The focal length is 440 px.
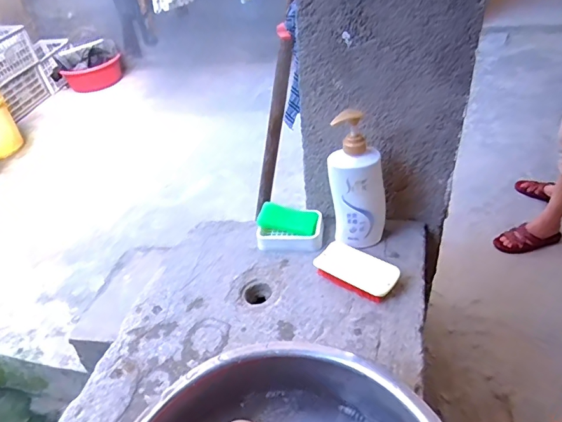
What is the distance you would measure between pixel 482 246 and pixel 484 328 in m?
0.351

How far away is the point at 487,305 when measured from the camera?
154.4cm

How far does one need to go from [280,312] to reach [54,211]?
1877 mm

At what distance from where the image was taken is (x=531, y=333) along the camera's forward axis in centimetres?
152.6

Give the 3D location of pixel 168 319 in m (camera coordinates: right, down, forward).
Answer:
(-0.187, 0.181, 0.741)

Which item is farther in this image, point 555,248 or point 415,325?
point 555,248

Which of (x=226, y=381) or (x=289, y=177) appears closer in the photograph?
(x=226, y=381)

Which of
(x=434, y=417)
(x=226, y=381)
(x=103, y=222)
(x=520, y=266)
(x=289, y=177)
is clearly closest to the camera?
(x=434, y=417)

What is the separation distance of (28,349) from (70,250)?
0.488m

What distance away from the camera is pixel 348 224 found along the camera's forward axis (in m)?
0.766

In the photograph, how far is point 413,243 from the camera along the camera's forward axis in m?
0.797

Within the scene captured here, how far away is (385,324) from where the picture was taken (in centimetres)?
66.4

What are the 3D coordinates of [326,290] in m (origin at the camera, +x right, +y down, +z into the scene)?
(0.075, 0.130, 0.730)

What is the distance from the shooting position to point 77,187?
2.321 meters

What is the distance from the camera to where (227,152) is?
2.272 meters

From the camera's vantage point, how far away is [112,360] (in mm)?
687

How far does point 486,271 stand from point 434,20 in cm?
120.8

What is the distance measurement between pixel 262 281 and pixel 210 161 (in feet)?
5.253

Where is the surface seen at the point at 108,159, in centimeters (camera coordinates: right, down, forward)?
(-95.3, -28.6, 245.6)

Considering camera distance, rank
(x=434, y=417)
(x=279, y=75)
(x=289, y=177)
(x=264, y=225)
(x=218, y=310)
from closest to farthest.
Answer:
(x=434, y=417)
(x=218, y=310)
(x=264, y=225)
(x=279, y=75)
(x=289, y=177)

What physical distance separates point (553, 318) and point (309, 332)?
1237mm

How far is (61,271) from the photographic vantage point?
5.990 ft

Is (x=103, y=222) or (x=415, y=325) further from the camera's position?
(x=103, y=222)
